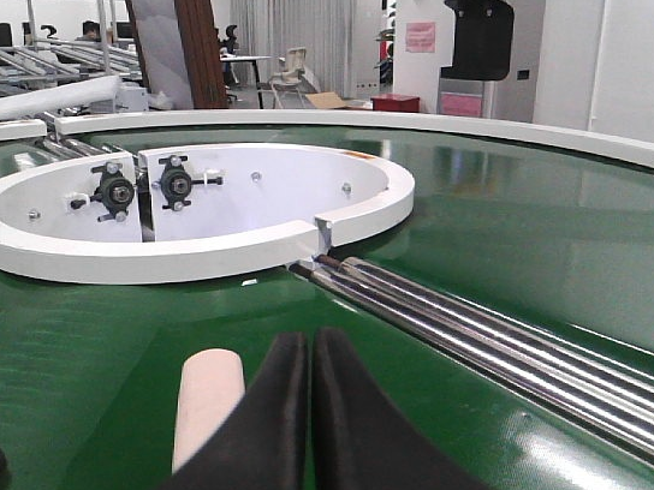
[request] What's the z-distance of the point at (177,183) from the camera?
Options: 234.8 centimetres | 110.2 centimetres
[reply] 110.2 centimetres
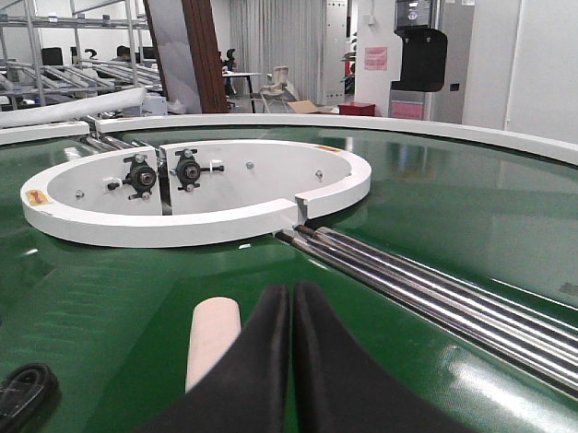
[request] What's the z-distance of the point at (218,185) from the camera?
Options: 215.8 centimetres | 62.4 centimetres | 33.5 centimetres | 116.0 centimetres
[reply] 116.0 centimetres
